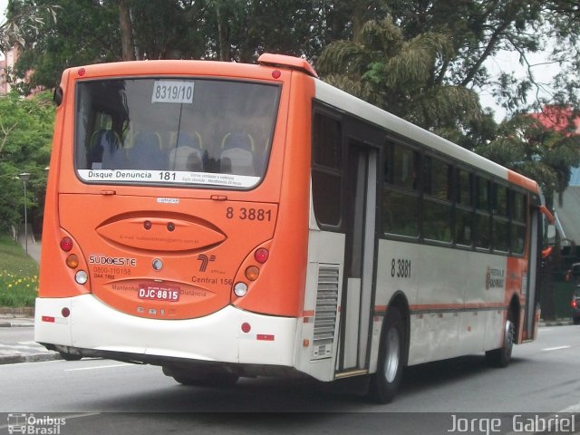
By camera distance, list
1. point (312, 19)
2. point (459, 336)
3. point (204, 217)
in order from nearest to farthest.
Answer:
1. point (204, 217)
2. point (459, 336)
3. point (312, 19)

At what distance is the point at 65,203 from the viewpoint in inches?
366

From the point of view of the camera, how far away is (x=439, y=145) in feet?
42.4

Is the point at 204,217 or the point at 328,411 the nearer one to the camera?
the point at 204,217

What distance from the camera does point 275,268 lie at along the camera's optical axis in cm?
864

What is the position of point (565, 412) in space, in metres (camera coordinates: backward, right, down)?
(-10.82, 2.95, 2.09)

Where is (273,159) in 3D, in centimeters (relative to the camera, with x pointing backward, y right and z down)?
(-883, -15, -50)

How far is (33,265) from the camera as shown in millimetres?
37969

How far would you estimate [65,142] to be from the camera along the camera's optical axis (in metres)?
9.49

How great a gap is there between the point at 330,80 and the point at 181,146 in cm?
1751

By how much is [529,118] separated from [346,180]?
24771 mm

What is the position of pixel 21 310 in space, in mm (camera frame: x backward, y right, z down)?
(-24953, -6635, 2294)

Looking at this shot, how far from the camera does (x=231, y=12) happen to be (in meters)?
30.8

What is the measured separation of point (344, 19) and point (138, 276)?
25.4 m

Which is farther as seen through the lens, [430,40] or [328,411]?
[430,40]

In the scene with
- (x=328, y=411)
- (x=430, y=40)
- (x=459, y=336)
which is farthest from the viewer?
(x=430, y=40)

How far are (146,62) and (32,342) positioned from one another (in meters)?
9.60

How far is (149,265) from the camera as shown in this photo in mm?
8875

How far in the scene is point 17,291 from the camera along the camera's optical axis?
26172mm

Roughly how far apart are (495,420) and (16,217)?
40.8 meters

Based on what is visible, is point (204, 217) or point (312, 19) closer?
point (204, 217)

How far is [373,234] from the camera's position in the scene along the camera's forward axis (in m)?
10.6

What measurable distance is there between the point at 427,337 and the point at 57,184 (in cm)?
534
